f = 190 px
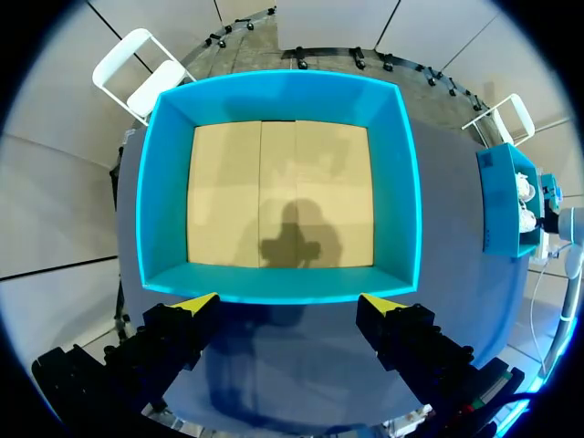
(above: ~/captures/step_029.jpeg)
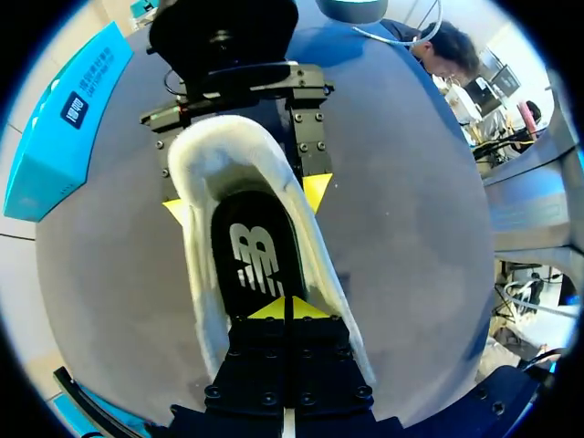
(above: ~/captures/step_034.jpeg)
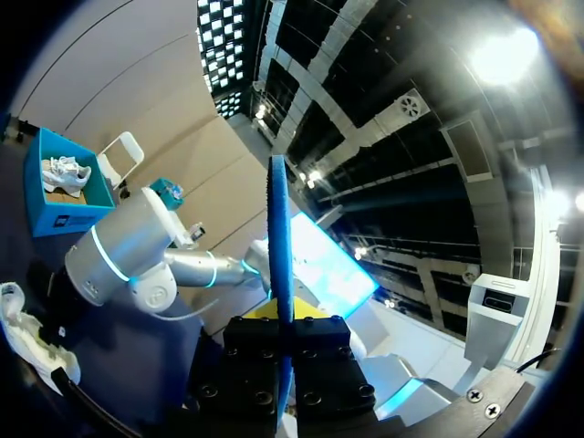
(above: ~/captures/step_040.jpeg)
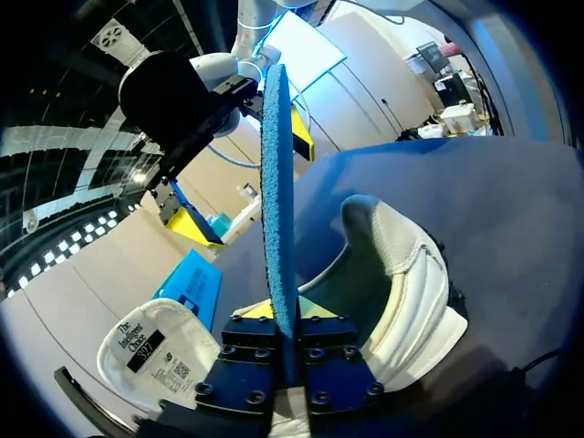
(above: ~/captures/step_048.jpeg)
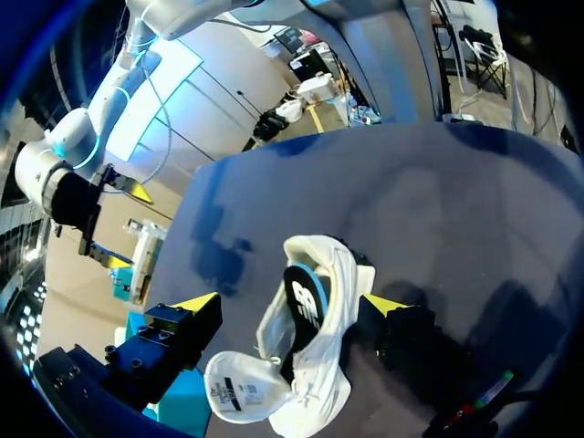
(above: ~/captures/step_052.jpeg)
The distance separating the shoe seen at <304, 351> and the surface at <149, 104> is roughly 180 cm.
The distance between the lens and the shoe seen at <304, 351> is 13 cm.
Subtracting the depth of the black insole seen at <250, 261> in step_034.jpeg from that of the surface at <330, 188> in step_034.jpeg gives 6 cm.
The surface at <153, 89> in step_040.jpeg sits 136 cm from the camera.
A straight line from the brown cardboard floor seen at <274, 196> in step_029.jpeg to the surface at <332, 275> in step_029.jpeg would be 17 cm long.
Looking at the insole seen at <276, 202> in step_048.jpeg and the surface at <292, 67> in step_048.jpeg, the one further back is the surface at <292, 67> in step_048.jpeg.
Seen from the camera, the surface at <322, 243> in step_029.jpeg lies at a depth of 34 cm.
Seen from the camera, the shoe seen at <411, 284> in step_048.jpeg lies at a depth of 7 cm.
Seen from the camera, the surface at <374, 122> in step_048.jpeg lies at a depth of 192 cm.
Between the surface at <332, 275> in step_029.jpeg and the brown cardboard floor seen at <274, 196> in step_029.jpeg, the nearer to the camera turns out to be the surface at <332, 275> in step_029.jpeg.
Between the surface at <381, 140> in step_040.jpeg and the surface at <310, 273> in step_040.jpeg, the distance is 420 cm.
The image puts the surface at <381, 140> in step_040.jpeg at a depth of 418 cm.
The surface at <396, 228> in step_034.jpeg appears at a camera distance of 18 cm.
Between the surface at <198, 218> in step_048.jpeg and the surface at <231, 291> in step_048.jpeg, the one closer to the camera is the surface at <198, 218> in step_048.jpeg.
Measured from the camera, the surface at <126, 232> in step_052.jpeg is 152 cm away.
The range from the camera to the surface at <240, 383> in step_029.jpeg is 34 cm.
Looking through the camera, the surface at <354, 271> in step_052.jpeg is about 20 cm away.
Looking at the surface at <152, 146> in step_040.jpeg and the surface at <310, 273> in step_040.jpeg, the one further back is the surface at <152, 146> in step_040.jpeg.
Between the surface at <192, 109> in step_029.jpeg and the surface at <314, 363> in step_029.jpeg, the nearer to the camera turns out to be the surface at <192, 109> in step_029.jpeg.
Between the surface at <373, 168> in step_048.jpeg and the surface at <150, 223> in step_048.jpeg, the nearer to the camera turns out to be the surface at <373, 168> in step_048.jpeg.
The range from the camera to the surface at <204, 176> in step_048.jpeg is 210 cm.
